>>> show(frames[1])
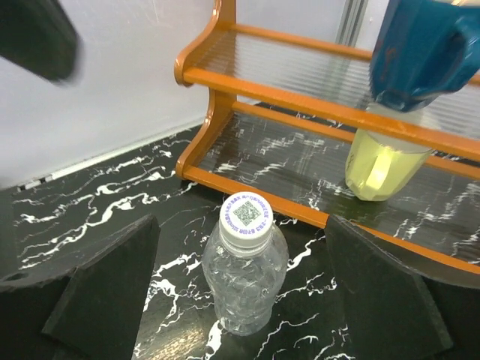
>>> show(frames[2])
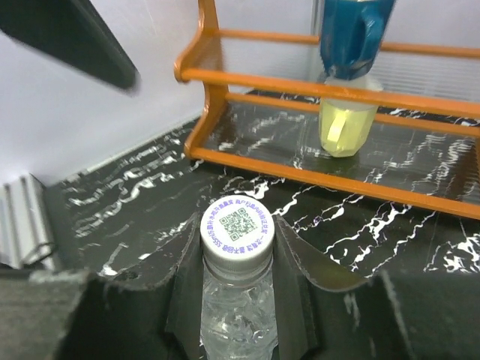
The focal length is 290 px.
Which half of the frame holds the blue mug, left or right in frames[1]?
right

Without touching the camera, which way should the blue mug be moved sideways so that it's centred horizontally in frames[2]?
left

